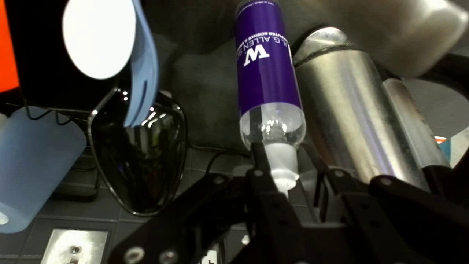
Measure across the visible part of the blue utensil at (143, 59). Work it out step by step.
Physical size ≈ 5.2 cm
Edges: (139, 124), (146, 20)
Apparent size = √((146 − 139)² + (124 − 20)²) = 104 px
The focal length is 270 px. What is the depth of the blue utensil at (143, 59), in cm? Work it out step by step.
Distance from the camera = focal length × physical size / apparent size = 270 × 5.2 / 104 = 13.5 cm
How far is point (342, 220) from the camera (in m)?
0.103
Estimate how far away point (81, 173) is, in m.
0.383
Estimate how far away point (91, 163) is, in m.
0.390
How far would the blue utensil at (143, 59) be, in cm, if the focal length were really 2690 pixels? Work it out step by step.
Distance from the camera = focal length × physical size / apparent size = 2690 × 5.2 / 104 = 134.5 cm
